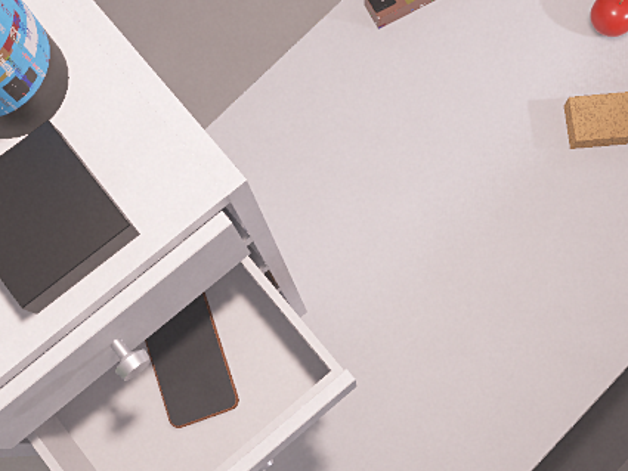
Say whether pixel (479, 372) sits closer to the lens than pixel (84, 216) does. (yes/no)

no

From this vantage point, how far off is pixel (427, 220)? Give it in meters. A rough figure will do.

1.3 m

Figure out whether pixel (169, 80) or pixel (514, 161) is nearer the camera.

pixel (514, 161)

How far is pixel (114, 384) from me, looking through this camera? Give it in meters. A rough figure will do.

0.8 m

Work out how far pixel (169, 80) is from pixel (427, 220). Give it in meters. A rough figure will do.

1.2 m

How far are pixel (479, 372) and pixel (514, 161) from each other? Give it in meters. A rough figure will do.

0.3 m

